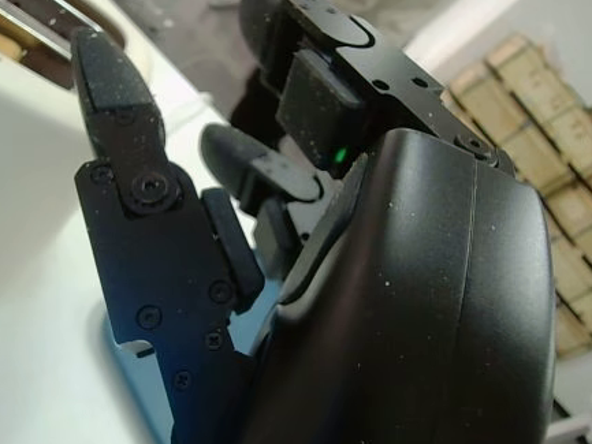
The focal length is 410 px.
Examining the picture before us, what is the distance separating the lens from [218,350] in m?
0.069

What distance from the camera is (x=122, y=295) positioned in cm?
6.9

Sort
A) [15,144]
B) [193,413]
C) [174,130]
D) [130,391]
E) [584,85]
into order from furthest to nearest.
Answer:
[584,85], [174,130], [130,391], [15,144], [193,413]

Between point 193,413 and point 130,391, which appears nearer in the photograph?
point 193,413

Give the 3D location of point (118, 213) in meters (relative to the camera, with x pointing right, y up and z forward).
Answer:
(-0.032, 0.001, 0.073)

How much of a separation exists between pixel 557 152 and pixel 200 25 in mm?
2259

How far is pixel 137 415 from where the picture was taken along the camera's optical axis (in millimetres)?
263

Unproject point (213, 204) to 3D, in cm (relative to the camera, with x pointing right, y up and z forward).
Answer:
(-1.6, 0.4, 8.0)

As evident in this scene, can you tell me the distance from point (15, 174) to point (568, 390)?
364.8cm

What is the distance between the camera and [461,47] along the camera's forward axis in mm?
2590

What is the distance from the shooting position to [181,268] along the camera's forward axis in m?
0.072

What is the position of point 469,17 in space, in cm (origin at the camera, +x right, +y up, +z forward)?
(105.6, 125.3, 261.9)

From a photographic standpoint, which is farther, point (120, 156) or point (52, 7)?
point (52, 7)

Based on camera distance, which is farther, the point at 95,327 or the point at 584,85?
the point at 584,85

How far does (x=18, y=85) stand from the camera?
143mm

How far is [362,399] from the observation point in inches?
2.02

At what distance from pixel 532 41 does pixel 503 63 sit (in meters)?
0.187

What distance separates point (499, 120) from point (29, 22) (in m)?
2.733

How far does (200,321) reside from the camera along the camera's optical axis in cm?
7.0

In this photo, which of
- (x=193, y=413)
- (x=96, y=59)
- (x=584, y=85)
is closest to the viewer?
(x=193, y=413)

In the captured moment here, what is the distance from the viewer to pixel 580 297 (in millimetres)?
2697

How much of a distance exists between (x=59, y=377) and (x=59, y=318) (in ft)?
0.127

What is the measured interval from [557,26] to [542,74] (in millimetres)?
288
